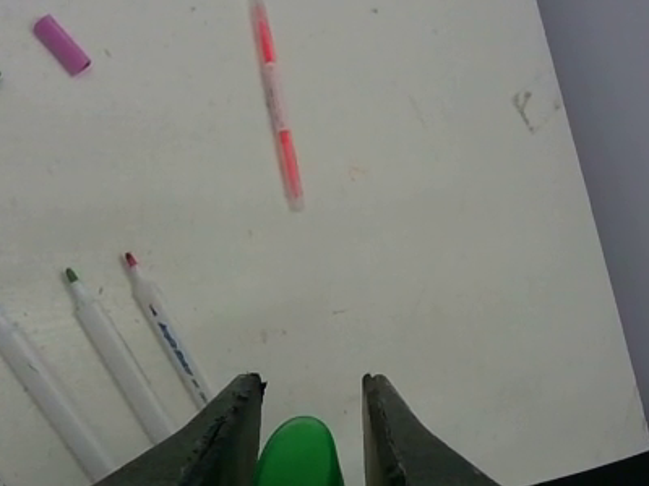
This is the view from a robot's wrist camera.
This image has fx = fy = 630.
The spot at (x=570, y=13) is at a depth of 0.758m.
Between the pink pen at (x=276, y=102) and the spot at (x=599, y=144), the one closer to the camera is the pink pen at (x=276, y=102).
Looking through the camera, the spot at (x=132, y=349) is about 0.333m away.
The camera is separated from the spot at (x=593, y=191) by 0.744m.
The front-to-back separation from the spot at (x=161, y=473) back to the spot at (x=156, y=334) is 0.256m.
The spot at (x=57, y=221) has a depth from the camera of 0.327m.
